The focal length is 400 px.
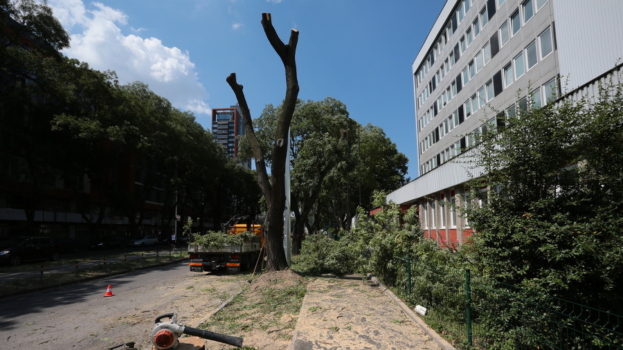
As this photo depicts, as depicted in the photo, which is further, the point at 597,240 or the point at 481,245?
the point at 481,245

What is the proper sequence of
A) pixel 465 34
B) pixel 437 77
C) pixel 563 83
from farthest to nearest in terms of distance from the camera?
pixel 437 77 > pixel 465 34 > pixel 563 83

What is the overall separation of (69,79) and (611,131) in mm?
33500

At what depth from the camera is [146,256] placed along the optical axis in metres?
27.0

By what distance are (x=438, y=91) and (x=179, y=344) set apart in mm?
37871

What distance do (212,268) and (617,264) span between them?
48.1ft

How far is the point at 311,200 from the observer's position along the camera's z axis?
24031 mm

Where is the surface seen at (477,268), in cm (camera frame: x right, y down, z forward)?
(253, 142, 610)

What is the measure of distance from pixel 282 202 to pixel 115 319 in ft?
22.2

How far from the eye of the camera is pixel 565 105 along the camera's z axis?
17.4 feet

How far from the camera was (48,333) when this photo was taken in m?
7.42

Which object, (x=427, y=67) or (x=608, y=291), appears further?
(x=427, y=67)

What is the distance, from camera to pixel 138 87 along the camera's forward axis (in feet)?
126

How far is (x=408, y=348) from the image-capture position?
5.66 metres

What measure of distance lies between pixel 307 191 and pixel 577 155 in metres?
20.5

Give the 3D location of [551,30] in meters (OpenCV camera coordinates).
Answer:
(11.92, -7.21, 19.83)

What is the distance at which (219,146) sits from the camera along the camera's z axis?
171 feet

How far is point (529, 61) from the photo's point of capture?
72.5ft

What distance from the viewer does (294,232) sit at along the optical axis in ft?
81.1

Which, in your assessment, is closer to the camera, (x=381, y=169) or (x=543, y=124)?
(x=543, y=124)

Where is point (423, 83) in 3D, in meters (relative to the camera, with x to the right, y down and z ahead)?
(12.39, -10.16, 44.22)

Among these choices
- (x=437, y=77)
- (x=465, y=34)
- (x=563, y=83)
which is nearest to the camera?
(x=563, y=83)

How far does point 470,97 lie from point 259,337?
2781cm
